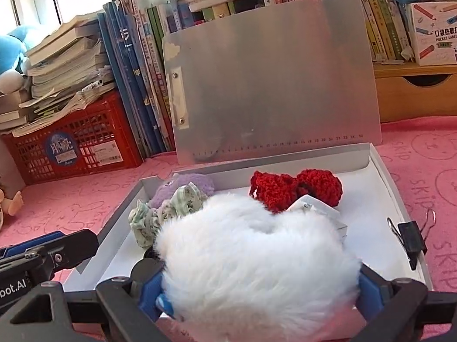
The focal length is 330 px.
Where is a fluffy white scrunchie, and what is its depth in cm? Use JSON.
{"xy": [256, 252], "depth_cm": 11.0}
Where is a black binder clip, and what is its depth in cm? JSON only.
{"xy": [411, 237], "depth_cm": 21.4}
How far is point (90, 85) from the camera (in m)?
0.450
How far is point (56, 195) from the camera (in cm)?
53.5
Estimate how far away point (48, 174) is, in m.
0.622
